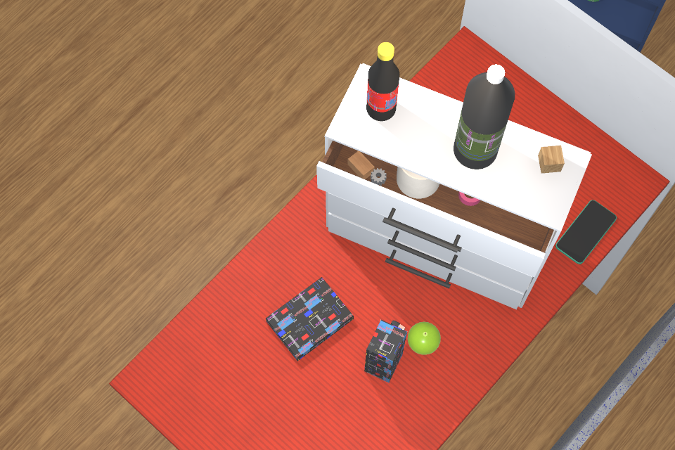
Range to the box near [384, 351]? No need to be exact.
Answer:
2.4 meters.
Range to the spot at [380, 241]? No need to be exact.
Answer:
2.6 meters.
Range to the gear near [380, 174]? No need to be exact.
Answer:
2.3 meters.
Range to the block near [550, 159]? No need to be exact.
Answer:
2.2 meters.
